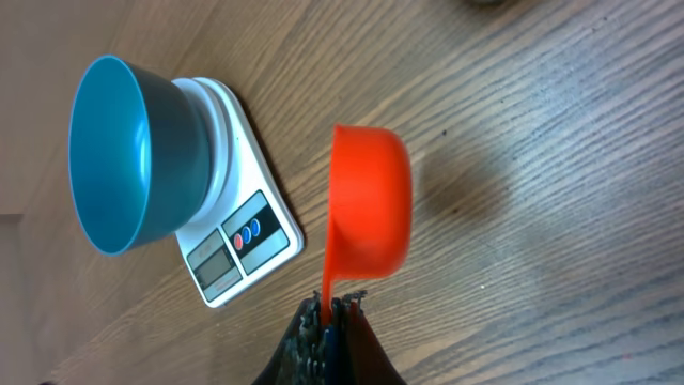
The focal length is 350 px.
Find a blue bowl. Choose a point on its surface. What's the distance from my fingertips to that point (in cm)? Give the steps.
Where the fingertips would meet: pixel (338, 318), depth ≈ 9.5 cm
Blue bowl: pixel (139, 142), depth ≈ 36.7 cm
Ahead = object depth - fingertip depth = 36.7 - 9.5 = 27.2 cm
Right of the fingertips ≈ -21.2 cm
Down from the fingertips ≈ -8.6 cm
Straight-line distance = √(ahead² + right² + down²) = √(27.2² + (-21.2)² + (-8.6)²) = 35.5 cm
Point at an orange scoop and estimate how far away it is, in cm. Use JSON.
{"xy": [369, 196], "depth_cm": 11.5}
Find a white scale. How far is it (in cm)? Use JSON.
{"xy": [241, 236], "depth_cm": 31.8}
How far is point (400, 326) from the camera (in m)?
0.247
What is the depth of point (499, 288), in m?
0.208
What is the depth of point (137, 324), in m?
0.487
